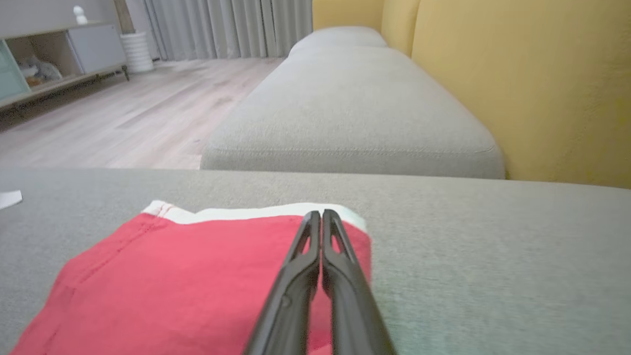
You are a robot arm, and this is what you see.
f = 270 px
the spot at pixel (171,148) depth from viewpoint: 1.286 meters
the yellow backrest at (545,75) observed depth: 0.414 meters
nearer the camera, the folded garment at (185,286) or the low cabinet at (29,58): the folded garment
